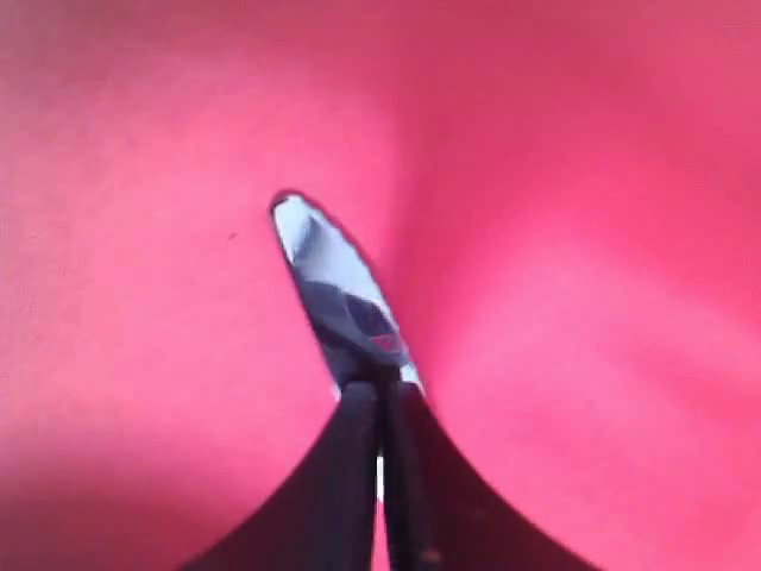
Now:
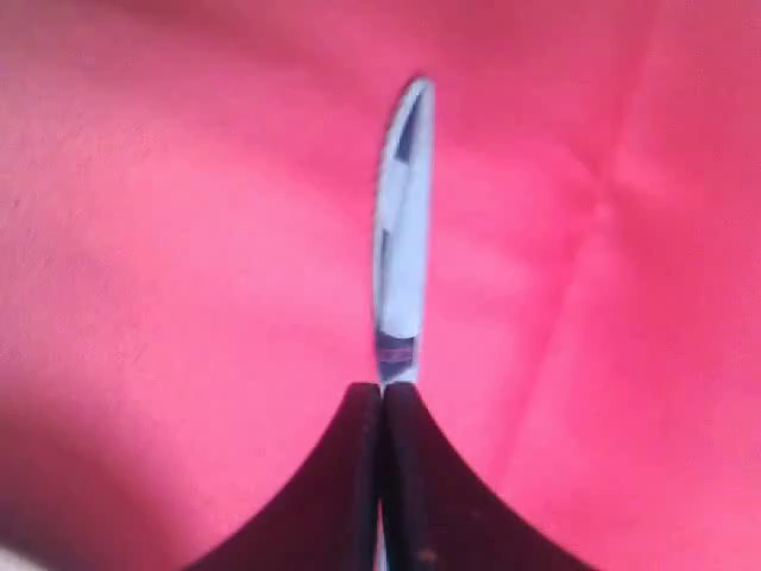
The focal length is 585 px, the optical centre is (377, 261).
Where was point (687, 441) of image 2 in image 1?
out of view
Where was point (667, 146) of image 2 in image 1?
out of view
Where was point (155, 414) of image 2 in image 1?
hidden
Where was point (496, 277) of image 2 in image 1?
[750, 361]
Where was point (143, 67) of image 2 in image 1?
[429, 67]
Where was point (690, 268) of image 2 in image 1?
out of view
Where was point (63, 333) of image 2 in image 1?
[279, 401]
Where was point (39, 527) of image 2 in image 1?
out of view
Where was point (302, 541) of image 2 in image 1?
on the gripper
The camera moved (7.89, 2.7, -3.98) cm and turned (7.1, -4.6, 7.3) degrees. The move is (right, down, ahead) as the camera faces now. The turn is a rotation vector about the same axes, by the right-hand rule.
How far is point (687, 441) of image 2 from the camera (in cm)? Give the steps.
Same point in image 1: out of view, so can't triangulate
Depth ≈ 20.4 cm
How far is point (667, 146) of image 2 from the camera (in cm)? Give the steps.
Same point in image 1: out of view, so can't triangulate
Depth ≈ 19.7 cm
